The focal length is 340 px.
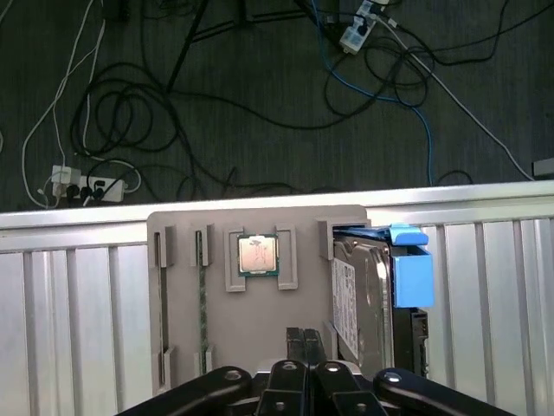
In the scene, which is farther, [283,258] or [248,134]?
[248,134]

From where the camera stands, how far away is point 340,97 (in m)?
1.150

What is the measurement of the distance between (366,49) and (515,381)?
109.9 centimetres

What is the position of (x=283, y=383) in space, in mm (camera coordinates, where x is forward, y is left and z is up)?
(101, -2, -51)

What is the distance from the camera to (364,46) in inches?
45.72

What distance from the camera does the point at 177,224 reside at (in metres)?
0.318

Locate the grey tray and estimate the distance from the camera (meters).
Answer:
(260, 334), 0.318 meters

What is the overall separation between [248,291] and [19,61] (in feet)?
4.264

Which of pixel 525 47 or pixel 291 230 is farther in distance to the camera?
pixel 525 47

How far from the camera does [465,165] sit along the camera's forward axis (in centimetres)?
117.0

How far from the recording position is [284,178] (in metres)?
1.139

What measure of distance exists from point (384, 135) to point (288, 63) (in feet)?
1.324

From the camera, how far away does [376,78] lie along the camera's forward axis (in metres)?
1.156

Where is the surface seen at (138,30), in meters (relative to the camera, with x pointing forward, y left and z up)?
(1.141, 0.464, 0.609)

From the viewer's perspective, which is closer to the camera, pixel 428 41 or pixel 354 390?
pixel 354 390

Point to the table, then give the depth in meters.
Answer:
(70, 302), 0.319 meters

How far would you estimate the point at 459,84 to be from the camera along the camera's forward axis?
1.166 meters

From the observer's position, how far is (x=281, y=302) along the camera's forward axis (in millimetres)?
319

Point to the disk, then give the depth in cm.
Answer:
[355,295], 22.7 cm

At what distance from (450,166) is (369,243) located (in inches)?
43.94
